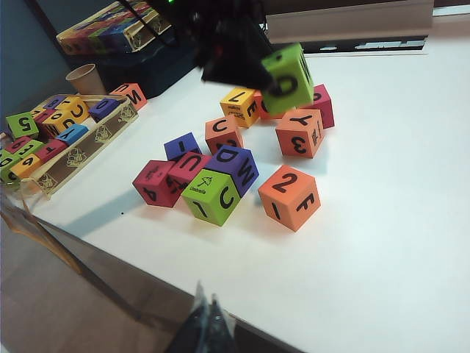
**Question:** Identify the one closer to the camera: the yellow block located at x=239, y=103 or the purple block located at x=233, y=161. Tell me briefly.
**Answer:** The purple block is nearer.

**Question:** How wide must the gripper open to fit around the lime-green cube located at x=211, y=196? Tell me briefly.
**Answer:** Somewhere near 68 mm.

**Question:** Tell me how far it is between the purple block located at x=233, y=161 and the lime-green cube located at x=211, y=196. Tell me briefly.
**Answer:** They're about 65 mm apart.

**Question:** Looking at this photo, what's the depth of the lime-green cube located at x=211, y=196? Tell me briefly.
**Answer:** Estimated at 423 mm.

